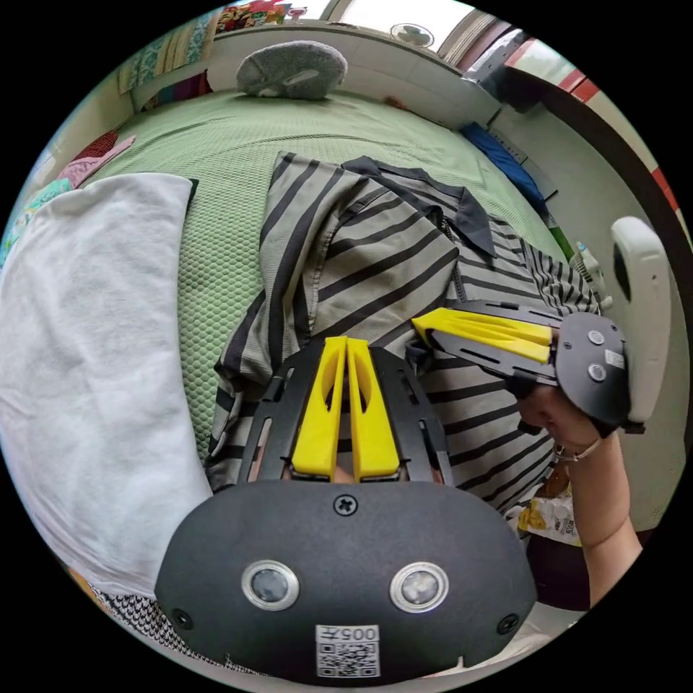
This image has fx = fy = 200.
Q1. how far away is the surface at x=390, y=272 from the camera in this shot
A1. 8 inches

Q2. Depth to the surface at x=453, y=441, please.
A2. 7 inches

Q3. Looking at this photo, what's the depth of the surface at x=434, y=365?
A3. 8 inches

